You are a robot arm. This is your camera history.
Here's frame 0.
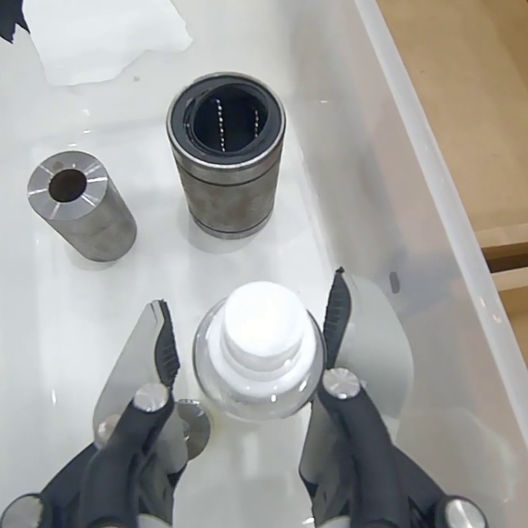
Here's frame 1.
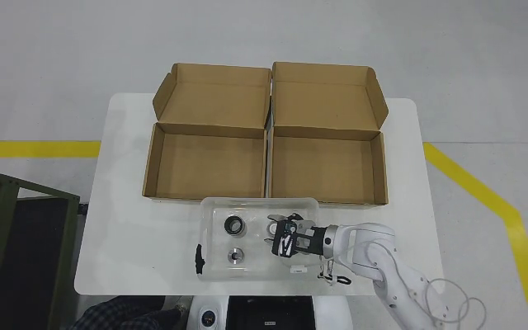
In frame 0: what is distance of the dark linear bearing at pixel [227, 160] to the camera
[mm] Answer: Roughly 153 millimeters
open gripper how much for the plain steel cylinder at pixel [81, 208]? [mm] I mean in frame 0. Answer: Roughly 36 millimeters
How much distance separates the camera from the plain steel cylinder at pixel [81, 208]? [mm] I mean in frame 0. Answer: Roughly 168 millimeters
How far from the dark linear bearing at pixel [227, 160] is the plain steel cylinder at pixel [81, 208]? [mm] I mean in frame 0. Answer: Roughly 72 millimeters
